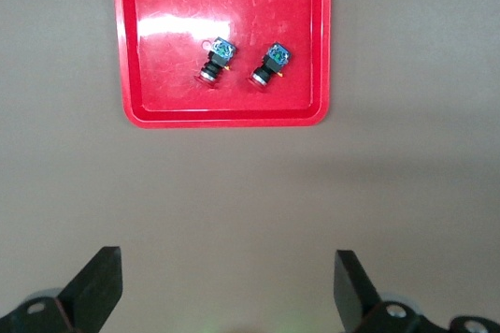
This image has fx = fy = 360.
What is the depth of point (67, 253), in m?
0.672
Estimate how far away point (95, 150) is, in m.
0.632
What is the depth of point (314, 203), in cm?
64.4
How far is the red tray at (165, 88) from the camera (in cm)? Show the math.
True size ≈ 33.4 cm
Edge pixels: (117, 41), (330, 39)
Size in the image = √((330 − 117)² + (41 − 39)²) = 213 px
Distance from the camera = focal length × true size / size in the image = 360 × 33.4 / 213 = 56.5 cm
